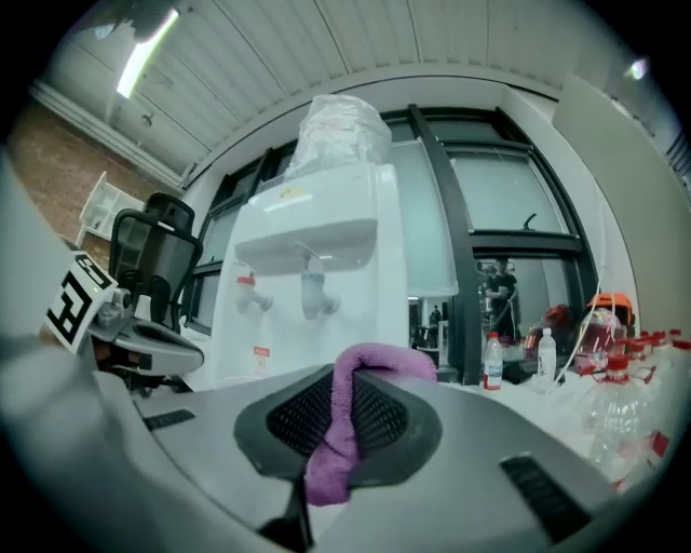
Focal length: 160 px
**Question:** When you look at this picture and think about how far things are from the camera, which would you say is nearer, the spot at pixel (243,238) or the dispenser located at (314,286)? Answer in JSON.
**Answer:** {"value": "dispenser located at (314,286)"}

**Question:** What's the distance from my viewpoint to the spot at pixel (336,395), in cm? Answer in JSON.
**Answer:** {"value_cm": 9.3}

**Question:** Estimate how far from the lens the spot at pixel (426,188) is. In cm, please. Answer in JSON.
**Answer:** {"value_cm": 88.2}

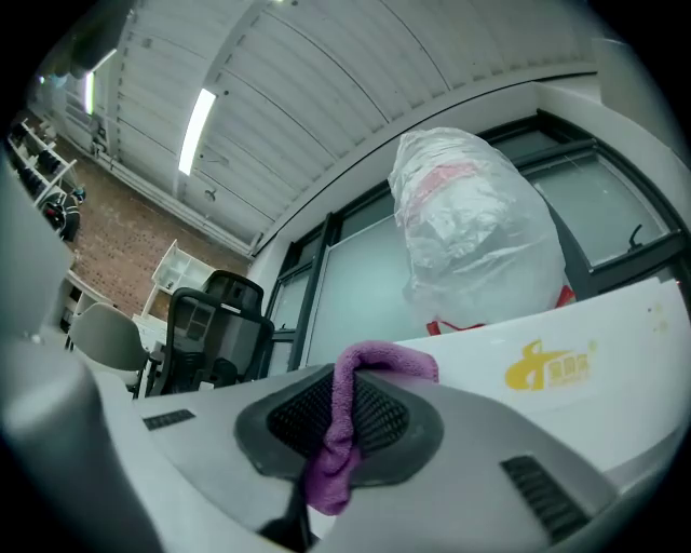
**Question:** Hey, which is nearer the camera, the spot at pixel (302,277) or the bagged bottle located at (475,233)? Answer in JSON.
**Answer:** {"value": "bagged bottle located at (475,233)"}

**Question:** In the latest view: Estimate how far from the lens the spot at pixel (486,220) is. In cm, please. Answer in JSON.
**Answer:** {"value_cm": 14.2}

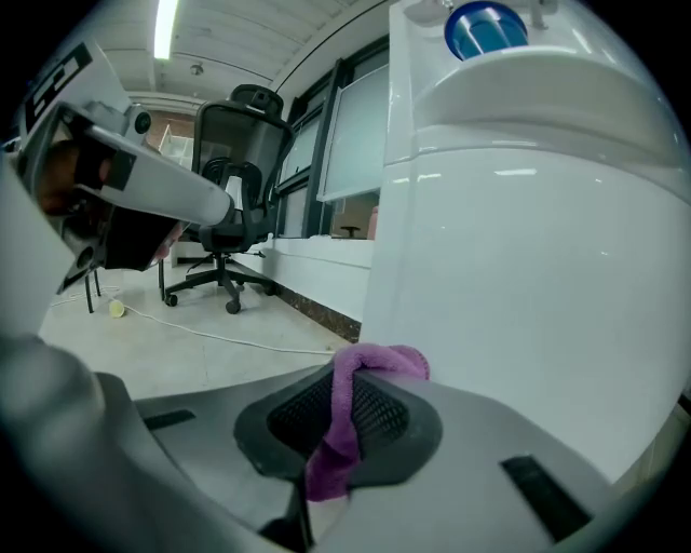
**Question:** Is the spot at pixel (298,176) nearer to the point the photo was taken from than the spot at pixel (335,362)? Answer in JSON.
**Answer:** {"value": false}

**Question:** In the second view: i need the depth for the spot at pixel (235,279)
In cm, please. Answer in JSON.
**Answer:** {"value_cm": 67.6}

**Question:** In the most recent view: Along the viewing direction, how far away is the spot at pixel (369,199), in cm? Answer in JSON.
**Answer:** {"value_cm": 104.1}

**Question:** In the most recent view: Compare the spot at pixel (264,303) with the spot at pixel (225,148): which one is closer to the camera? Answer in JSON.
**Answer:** {"value": "spot at pixel (225,148)"}

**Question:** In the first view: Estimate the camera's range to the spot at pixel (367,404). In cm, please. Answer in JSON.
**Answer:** {"value_cm": 7.8}

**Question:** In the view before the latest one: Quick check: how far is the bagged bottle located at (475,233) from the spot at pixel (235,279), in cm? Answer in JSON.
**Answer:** {"value_cm": 84.4}

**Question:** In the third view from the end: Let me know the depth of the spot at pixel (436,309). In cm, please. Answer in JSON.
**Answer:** {"value_cm": 79.7}

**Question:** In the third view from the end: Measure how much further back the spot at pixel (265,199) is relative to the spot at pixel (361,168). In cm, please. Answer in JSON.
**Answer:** {"value_cm": 5.0}

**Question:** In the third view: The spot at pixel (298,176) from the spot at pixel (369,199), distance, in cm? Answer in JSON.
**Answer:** {"value_cm": 84.0}

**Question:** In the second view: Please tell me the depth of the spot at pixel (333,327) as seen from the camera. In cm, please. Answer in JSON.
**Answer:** {"value_cm": 117.1}

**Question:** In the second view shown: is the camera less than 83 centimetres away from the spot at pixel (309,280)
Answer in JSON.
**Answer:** {"value": false}

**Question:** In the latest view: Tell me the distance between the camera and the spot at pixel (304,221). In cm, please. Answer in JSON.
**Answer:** {"value_cm": 124.7}

